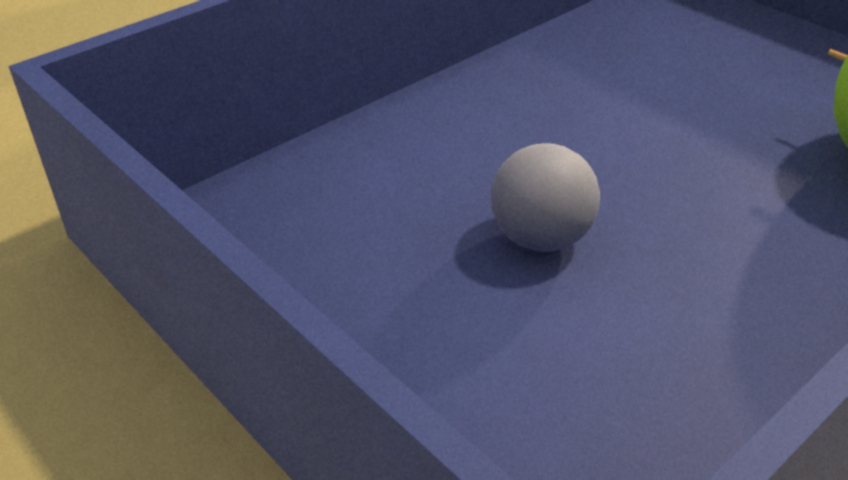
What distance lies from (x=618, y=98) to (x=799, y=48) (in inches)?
4.37

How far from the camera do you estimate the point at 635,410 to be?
0.906 feet

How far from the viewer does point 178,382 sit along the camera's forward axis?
0.951 feet

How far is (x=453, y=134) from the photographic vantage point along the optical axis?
39.4 cm

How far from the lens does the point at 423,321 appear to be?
306 millimetres

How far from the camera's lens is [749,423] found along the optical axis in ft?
0.893

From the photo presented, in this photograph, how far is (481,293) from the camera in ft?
1.039

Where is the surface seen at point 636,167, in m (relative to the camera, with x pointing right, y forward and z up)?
(0.090, 0.375, 0.031)

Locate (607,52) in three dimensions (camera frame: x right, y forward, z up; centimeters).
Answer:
(9.3, 45.1, 9.5)

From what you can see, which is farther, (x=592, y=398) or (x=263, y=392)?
(x=592, y=398)

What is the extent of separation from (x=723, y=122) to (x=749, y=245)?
8.6cm

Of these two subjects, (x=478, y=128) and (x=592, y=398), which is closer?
(x=592, y=398)

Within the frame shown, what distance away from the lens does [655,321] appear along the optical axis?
1.002 feet

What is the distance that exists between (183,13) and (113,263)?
0.313 feet

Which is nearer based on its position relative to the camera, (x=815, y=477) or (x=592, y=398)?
(x=815, y=477)

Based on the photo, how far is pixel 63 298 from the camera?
0.320 metres

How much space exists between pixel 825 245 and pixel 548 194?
11.4cm

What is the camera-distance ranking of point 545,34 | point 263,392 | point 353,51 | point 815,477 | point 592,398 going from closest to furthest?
1. point 815,477
2. point 263,392
3. point 592,398
4. point 353,51
5. point 545,34

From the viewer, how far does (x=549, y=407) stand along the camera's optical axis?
0.277 meters

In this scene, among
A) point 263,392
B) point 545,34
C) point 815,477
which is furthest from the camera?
point 545,34

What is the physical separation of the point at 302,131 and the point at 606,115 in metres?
0.138

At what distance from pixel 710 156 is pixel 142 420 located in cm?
25.2

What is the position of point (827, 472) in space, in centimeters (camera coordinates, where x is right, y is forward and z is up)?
(10.1, 22.3, -5.8)
